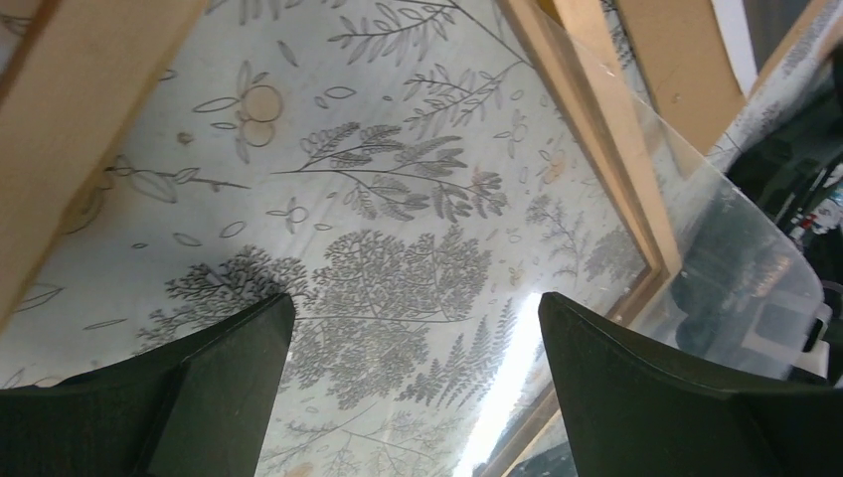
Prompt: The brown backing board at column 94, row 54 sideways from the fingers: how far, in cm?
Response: 6.0 centimeters left or so.

